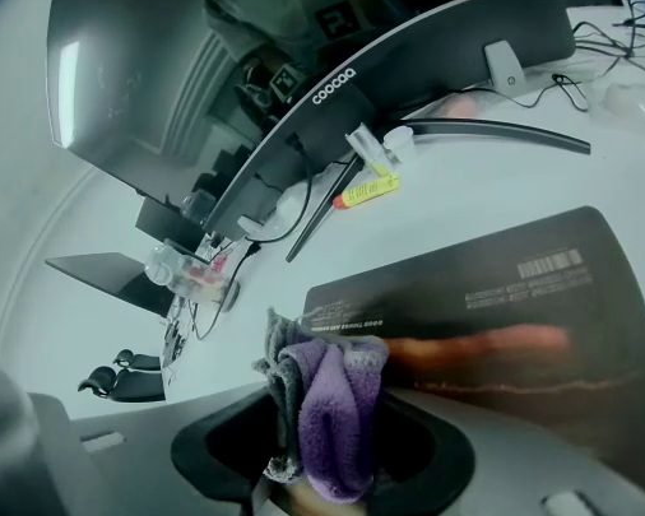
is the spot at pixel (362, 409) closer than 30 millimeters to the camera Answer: No
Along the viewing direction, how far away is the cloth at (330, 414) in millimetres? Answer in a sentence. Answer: It's roughly 60 millimeters from the lens.
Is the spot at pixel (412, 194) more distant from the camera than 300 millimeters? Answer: No
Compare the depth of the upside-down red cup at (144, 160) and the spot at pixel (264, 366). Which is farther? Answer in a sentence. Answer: I can't tell, because I don't see any upside-down red cup.
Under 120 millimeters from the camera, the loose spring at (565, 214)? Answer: I can't answer that: there isn't a loose spring in the photo.
